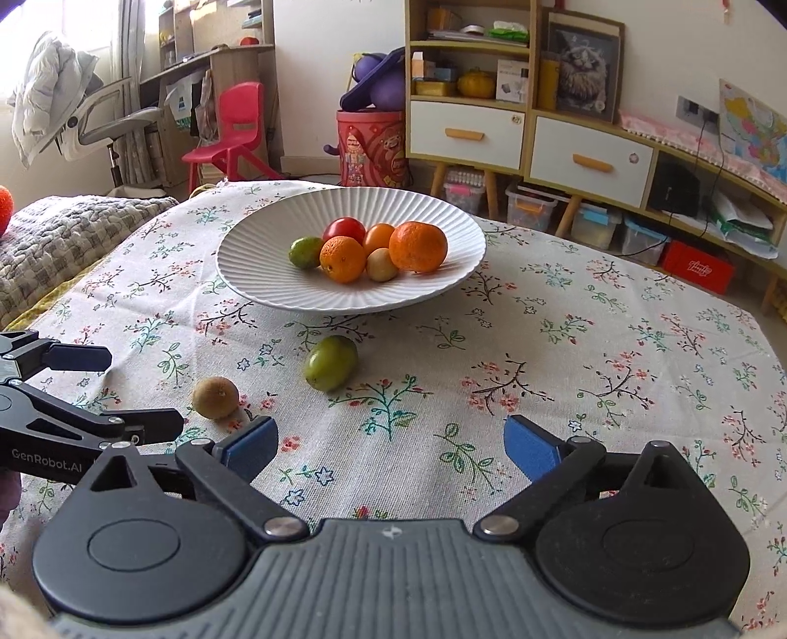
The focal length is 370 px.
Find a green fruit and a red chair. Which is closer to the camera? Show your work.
Green fruit: pixel (331, 363), depth ≈ 19.9 cm
Red chair: pixel (236, 133), depth ≈ 125.9 cm
Depths: 19.9 < 125.9
Answer: green fruit
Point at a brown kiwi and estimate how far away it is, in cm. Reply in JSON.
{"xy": [215, 397], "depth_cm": 18.1}
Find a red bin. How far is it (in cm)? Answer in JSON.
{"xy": [374, 148], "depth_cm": 112.6}
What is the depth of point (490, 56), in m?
0.907
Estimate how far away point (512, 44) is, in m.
0.757
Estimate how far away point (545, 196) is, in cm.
102.8
